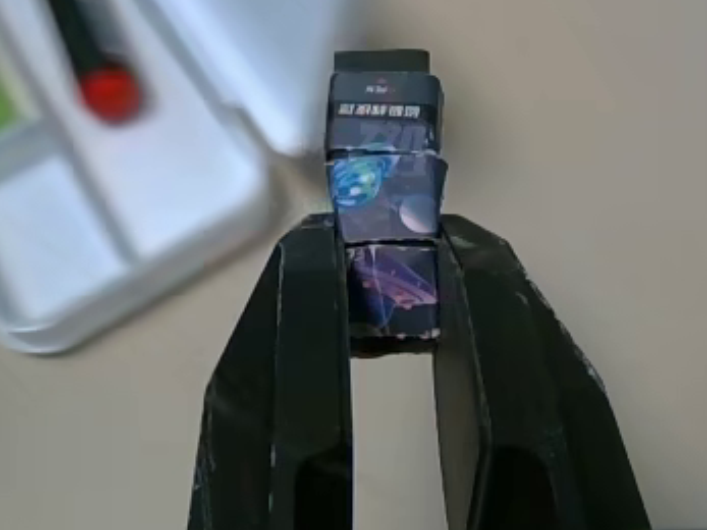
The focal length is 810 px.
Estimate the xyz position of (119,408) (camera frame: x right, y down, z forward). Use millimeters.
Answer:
(-61, 37, 212)

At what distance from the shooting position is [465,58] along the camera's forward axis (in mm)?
263

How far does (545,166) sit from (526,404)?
17.1 centimetres

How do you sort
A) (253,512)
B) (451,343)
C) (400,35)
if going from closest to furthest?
(253,512) → (451,343) → (400,35)

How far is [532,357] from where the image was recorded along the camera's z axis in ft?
0.302

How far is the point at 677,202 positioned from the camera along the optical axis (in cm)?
24.3

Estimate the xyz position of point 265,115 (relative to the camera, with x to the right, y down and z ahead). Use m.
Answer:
(-0.026, -0.045, 0.237)

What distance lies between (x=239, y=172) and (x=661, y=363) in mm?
129

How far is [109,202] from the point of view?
23.2 centimetres

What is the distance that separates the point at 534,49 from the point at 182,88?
117 mm

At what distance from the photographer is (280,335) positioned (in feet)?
0.312

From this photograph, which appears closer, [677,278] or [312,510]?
[312,510]

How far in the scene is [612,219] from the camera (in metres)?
0.240

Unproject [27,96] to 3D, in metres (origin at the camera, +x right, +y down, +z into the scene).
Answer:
(-0.104, -0.054, 0.250)

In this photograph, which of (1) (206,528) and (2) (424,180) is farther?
(2) (424,180)

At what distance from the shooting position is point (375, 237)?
118 millimetres

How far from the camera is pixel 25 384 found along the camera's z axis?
214mm

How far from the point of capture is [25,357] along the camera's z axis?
218 millimetres

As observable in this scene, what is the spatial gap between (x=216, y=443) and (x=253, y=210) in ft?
0.504

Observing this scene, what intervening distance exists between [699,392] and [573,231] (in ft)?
0.179

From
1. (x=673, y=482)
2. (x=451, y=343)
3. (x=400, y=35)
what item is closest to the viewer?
(x=451, y=343)

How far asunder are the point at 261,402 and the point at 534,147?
182 mm
